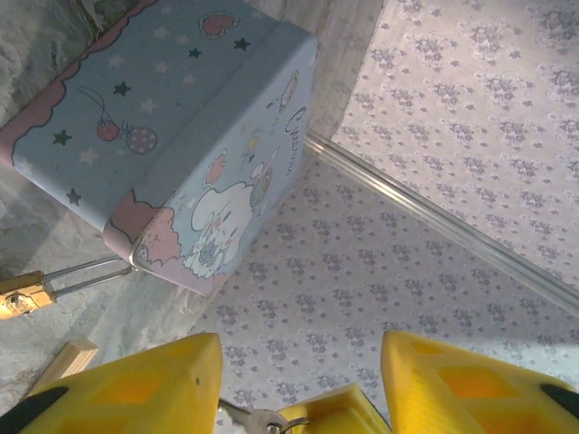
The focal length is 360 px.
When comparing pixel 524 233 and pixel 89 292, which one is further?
pixel 524 233

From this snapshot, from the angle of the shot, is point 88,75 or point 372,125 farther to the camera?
point 372,125

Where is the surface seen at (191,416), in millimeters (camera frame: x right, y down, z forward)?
(-20, 39, 69)

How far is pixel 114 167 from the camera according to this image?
0.437ft

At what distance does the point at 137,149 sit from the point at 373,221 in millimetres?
789

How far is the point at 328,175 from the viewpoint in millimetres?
917

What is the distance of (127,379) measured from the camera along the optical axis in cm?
7.1

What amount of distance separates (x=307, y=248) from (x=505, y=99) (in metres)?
0.488

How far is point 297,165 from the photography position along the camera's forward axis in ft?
0.926

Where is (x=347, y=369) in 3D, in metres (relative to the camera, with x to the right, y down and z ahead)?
(0.114, 0.322, 0.750)

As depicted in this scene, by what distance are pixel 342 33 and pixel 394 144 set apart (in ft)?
1.275

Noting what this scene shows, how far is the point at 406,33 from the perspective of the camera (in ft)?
1.884

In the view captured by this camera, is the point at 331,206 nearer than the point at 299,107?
No

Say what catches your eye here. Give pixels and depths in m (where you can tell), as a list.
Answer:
- small silvery metal key [258, 420]
- pastel-blue cartoon tin box [182, 118]: 0.140 m

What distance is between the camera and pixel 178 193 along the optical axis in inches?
5.19

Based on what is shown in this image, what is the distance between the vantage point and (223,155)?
14.9cm

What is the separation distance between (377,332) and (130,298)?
0.587 meters

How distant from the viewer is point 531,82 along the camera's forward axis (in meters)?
0.528
